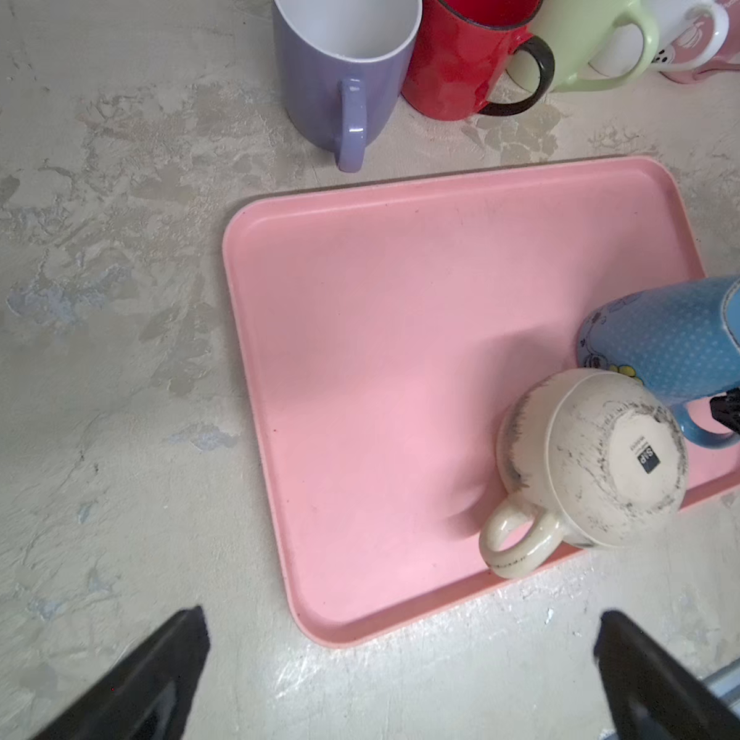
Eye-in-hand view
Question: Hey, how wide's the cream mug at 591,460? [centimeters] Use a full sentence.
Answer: To fit around the cream mug at 591,460, the fingers should spread 10.1 cm.

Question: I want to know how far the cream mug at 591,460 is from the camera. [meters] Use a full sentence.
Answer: The cream mug at 591,460 appears at a camera distance of 0.217 m.

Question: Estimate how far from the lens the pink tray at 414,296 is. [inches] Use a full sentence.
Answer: Looking through the camera, the pink tray at 414,296 is about 11.9 in away.

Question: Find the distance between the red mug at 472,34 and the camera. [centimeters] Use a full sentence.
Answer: The red mug at 472,34 sits 25.6 cm from the camera.

